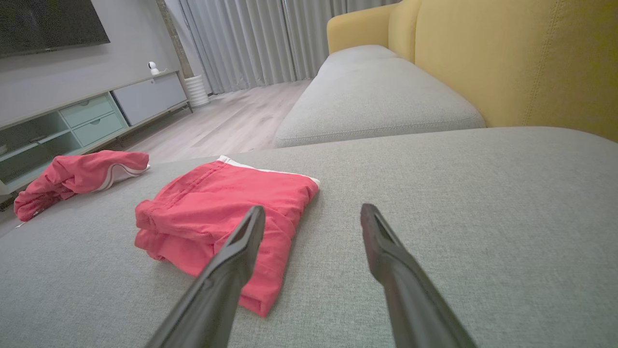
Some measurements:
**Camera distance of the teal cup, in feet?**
not found

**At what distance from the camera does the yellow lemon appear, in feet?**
not in frame

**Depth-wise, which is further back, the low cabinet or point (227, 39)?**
point (227, 39)

